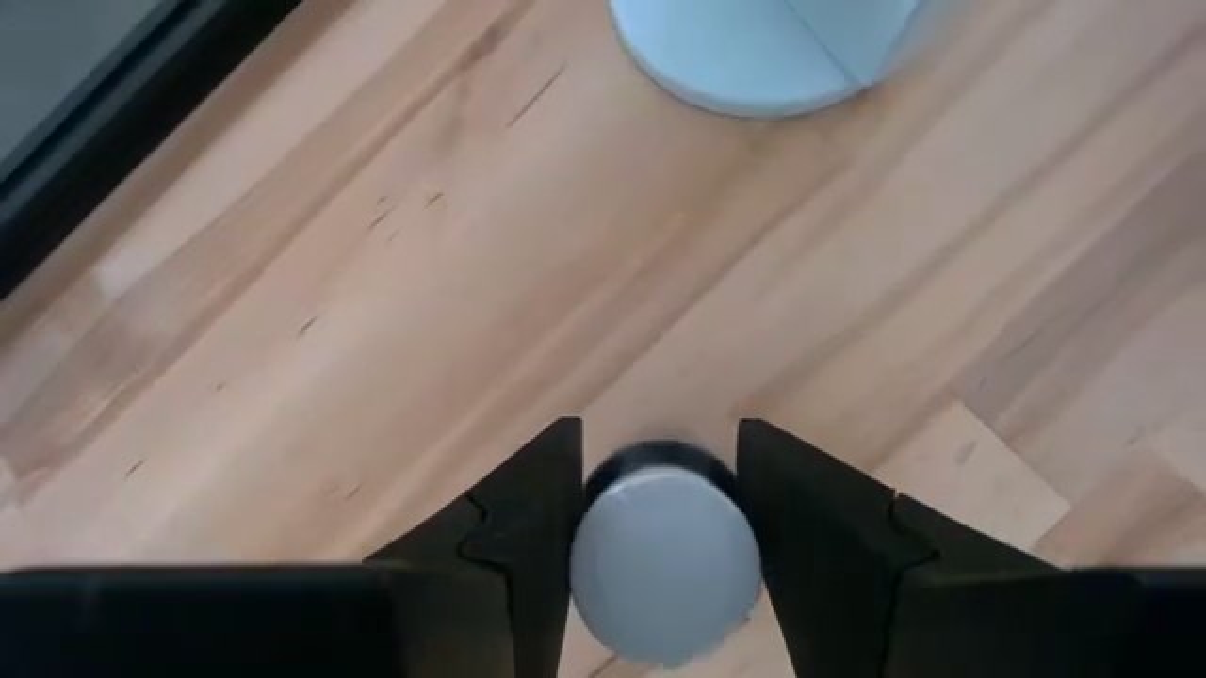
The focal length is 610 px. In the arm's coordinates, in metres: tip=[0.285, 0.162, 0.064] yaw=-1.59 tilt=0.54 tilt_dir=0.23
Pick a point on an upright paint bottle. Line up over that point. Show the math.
Upright paint bottle: at (664, 562)
Spot straight below the gripper: (664, 450)
Offset right in the image ≈ 0.000 m
Offset up in the image ≈ -0.015 m
Image right, in the arm's axes = (cos(yaw), sin(yaw)) = (cos(-1.59), sin(-1.59)) = (-0.019, -1.000)
Image up, in the arm's axes = (-sin(yaw), cos(yaw)) = (1.000, -0.019)
Move = offset right × image right + offset up × image up = 0.000 × (-0.019, -1.000) + (-0.015) × (1.000, -0.019) = (-0.015, 0.000) m
Goal = tip + move = (0.285, 0.162) + (-0.015, 0.000) = (0.270, 0.162) m
Distance to move = √((-0.015)² + 0.000²) = 0.015 m
Lined up before moving (within 0.02 m)? 0.015 < 0.02, so yes
